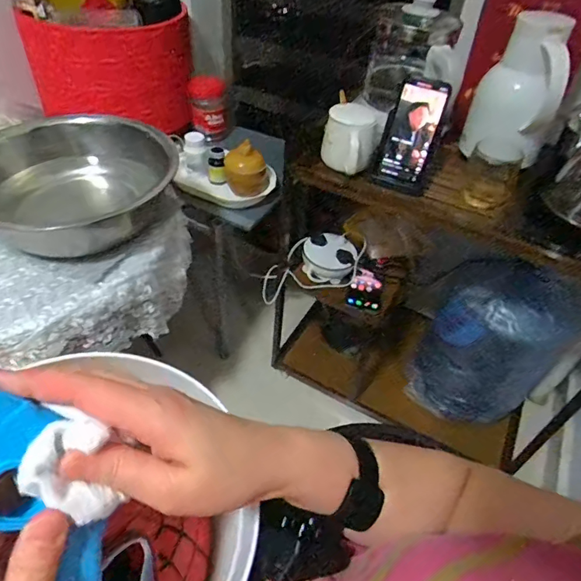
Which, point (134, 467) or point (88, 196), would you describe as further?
point (88, 196)

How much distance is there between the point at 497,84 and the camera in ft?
2.662

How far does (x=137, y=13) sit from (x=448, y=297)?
100.3 centimetres

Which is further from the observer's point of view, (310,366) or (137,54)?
(310,366)

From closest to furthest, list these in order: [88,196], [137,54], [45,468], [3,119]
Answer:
1. [45,468]
2. [88,196]
3. [137,54]
4. [3,119]

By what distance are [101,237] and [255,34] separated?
1008 mm

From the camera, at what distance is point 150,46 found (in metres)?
1.014

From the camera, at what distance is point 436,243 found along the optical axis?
0.927 m

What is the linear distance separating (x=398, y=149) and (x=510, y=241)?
24.4cm

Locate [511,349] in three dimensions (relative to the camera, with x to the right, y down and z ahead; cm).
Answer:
(49.6, 13.3, 101.2)

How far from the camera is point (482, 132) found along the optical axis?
873 millimetres

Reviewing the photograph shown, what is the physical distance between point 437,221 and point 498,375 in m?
0.499

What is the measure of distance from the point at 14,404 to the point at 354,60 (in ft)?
3.994

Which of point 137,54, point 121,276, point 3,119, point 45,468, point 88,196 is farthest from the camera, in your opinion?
point 3,119

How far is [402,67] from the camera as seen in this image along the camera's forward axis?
0.877 metres

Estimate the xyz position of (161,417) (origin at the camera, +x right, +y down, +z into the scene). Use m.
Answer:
(-0.066, 0.065, 0.233)

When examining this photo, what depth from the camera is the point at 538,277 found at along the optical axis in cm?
80.1

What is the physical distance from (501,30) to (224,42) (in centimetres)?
90.9

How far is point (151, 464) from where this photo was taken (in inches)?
9.22

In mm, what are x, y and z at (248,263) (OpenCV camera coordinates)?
(-122, -77, 1307)

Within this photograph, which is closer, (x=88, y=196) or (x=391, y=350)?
(x=88, y=196)

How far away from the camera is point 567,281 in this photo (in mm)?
762

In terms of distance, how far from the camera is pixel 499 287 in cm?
89.9
